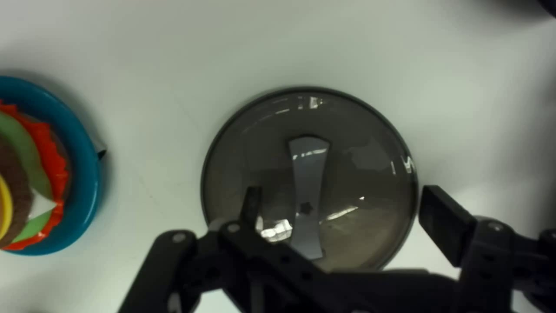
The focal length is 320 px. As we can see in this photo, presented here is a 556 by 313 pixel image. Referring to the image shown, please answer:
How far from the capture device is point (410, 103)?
0.518ft

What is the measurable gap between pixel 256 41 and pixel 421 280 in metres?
0.125

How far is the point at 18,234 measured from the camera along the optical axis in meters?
0.151

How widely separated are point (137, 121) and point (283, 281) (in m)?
0.126

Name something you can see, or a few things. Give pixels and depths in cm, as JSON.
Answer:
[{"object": "burger", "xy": [33, 174], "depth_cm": 15.0}, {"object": "lid", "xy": [311, 174], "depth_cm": 15.9}, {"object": "blue plate", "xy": [84, 174], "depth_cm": 16.6}, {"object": "white table", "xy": [151, 109], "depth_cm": 16.8}]

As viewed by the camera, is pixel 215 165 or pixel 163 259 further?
pixel 215 165

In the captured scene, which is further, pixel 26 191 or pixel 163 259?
pixel 26 191

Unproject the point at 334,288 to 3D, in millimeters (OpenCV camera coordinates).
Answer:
(14, 32, 78)

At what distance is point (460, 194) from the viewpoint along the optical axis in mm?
166

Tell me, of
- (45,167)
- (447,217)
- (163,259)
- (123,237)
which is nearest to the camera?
(163,259)

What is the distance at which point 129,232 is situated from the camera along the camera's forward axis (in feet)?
0.606

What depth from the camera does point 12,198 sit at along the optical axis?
5.40 inches

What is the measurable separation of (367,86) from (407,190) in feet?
0.183

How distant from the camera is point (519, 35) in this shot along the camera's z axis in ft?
0.485

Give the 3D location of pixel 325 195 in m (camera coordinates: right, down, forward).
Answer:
(0.024, 0.020, 0.165)

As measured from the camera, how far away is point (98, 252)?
0.189 meters

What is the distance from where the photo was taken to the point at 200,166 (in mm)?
173

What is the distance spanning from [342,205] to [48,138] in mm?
150
